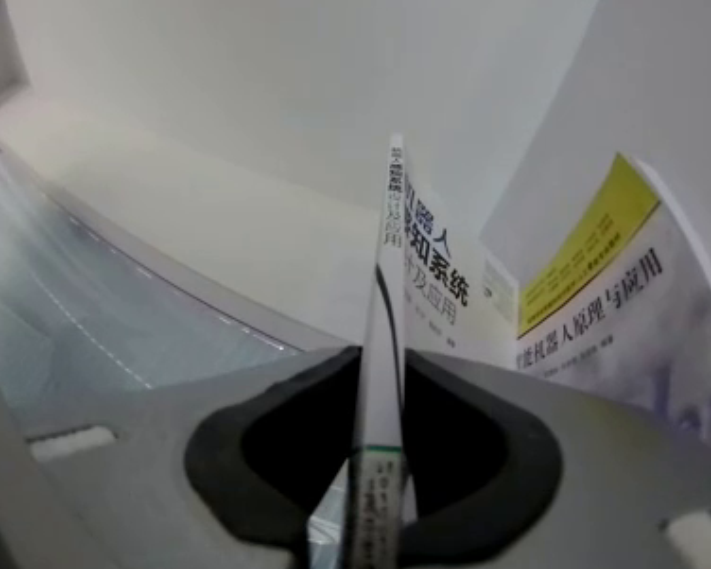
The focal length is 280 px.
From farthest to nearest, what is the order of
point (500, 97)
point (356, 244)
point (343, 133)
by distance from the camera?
1. point (356, 244)
2. point (343, 133)
3. point (500, 97)

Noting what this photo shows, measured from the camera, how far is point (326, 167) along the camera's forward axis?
482 millimetres

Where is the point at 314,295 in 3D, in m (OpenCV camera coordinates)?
(-0.068, 0.020, 0.488)

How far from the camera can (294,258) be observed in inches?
20.17

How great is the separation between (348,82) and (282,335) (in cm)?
39.5

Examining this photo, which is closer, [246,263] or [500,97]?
[500,97]

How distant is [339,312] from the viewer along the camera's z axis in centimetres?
48.0

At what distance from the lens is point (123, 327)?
0.429 metres

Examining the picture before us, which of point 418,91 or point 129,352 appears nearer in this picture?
point 418,91

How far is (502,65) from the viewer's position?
9.62 inches

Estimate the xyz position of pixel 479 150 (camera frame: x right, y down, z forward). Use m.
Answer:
(0.178, -0.187, 0.354)

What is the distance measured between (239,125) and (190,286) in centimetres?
30.1

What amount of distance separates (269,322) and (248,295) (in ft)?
0.194

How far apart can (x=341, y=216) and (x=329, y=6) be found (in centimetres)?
36.6

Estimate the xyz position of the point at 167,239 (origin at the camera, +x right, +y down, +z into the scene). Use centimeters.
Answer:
(-36.5, -7.3, 50.1)

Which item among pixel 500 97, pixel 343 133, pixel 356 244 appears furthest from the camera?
pixel 356 244

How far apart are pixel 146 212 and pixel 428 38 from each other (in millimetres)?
611

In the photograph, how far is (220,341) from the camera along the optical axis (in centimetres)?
45.0

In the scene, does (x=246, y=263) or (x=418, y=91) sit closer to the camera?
(x=418, y=91)

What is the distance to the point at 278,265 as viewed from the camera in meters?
0.504

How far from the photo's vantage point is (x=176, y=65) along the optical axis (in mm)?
370

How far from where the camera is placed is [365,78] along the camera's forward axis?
0.314 m

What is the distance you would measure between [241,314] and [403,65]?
446mm
